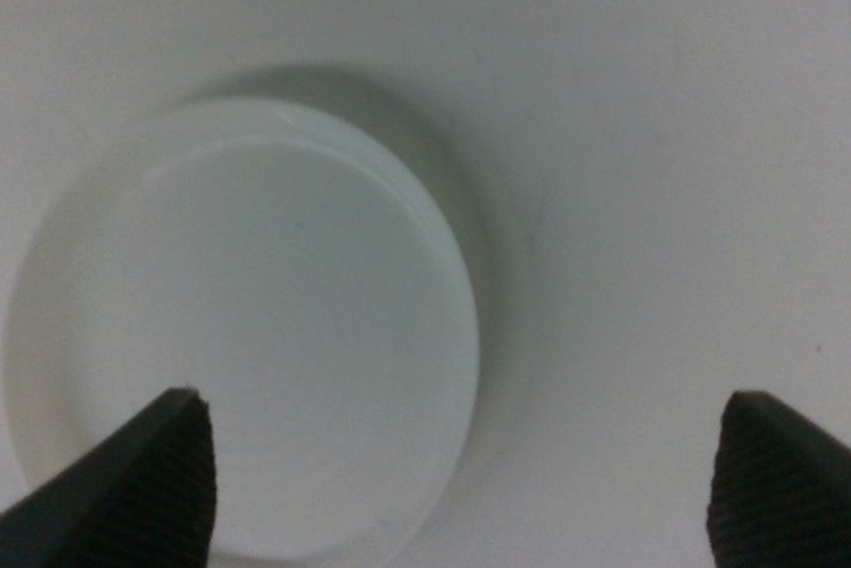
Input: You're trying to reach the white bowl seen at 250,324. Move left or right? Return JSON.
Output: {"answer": "left"}
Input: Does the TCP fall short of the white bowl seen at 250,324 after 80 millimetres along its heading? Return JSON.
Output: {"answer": true}
